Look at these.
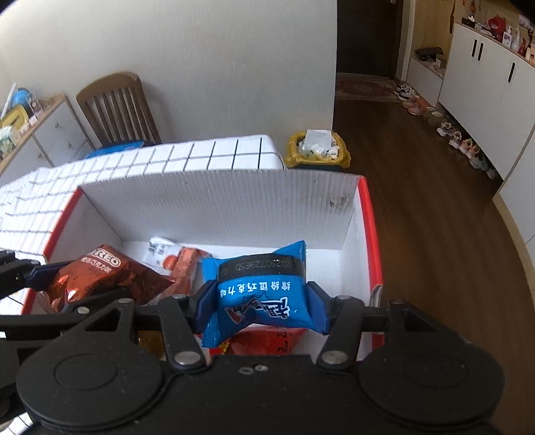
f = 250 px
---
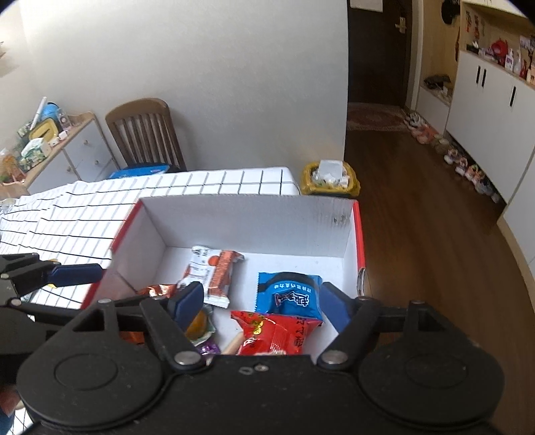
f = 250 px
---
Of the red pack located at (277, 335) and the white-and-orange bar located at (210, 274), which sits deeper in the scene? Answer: white-and-orange bar
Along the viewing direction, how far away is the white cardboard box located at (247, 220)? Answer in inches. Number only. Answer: 12.1
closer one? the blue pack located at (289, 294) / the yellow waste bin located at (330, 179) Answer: blue pack
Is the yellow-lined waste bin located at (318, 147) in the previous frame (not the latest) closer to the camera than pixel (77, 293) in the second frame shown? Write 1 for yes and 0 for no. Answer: 0
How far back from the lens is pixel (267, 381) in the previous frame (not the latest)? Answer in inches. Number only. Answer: 1.9
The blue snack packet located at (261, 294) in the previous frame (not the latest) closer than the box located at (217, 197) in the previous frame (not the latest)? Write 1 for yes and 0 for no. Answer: 1
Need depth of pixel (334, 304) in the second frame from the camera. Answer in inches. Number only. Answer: 4.2
